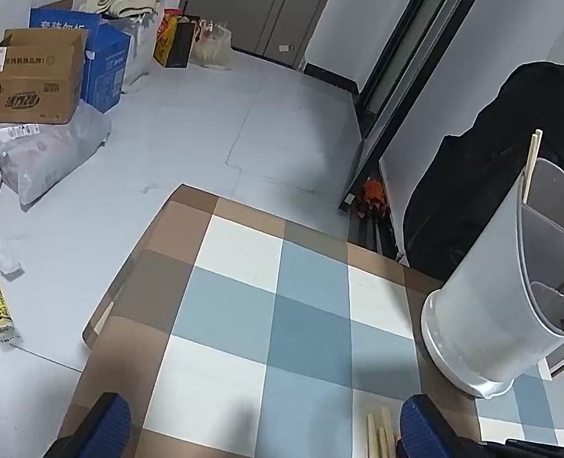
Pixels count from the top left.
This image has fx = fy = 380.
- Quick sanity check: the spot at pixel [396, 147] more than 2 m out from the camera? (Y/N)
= N.
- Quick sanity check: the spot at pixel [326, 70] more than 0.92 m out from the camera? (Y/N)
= Y.
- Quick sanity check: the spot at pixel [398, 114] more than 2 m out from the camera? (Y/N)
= N.
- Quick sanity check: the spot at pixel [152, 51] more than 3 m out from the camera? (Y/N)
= N.
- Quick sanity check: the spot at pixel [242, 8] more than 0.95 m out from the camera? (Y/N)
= Y.
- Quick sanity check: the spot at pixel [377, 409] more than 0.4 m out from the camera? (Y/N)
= N.
